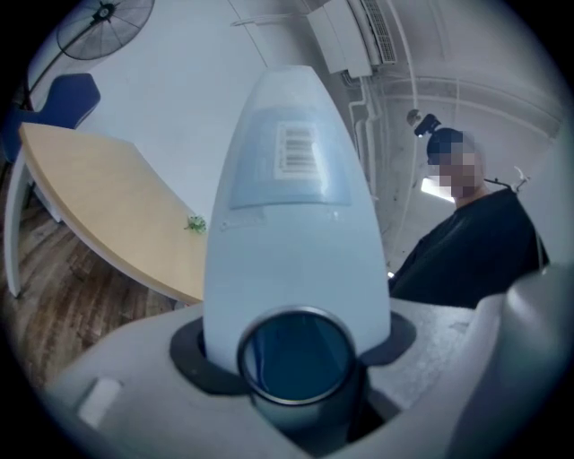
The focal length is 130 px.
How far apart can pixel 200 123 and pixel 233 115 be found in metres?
0.340

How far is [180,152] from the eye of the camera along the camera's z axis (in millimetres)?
918

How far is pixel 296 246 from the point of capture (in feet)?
0.207

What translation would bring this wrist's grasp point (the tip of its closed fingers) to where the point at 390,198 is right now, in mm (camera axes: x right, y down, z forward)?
(2516, -804, 2815)

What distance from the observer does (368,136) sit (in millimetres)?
1592

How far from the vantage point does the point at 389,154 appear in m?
2.021

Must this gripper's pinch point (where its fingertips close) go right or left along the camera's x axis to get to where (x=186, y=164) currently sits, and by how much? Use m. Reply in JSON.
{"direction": "left", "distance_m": 0.951}

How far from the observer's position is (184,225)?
84.9 centimetres

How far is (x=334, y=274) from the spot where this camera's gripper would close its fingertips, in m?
0.061

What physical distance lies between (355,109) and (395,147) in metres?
1.184

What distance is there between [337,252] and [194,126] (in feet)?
5.020

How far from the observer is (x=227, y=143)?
115.0 centimetres

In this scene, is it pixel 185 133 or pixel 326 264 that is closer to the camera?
pixel 326 264

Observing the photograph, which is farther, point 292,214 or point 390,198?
point 390,198

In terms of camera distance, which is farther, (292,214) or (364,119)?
(364,119)

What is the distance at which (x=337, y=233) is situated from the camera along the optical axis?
66mm

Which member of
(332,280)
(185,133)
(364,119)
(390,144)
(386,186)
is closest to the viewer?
(332,280)

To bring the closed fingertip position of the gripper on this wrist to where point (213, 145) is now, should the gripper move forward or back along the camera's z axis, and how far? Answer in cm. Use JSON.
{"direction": "forward", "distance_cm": 96.5}

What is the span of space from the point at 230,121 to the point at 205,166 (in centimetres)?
51.8

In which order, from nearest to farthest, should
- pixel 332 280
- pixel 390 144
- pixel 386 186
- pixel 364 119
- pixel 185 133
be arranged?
pixel 332 280 → pixel 185 133 → pixel 364 119 → pixel 390 144 → pixel 386 186

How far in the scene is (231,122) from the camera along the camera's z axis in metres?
1.084

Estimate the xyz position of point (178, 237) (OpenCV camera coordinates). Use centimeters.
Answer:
(-69.1, 5.5, 70.1)

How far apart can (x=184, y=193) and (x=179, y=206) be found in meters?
0.190

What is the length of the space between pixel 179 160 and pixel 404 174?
3721 mm

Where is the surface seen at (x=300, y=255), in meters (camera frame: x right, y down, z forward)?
(0.005, 0.012, 0.062)

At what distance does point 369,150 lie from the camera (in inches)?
68.07

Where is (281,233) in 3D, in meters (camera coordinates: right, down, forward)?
(-0.004, 0.003, 0.065)
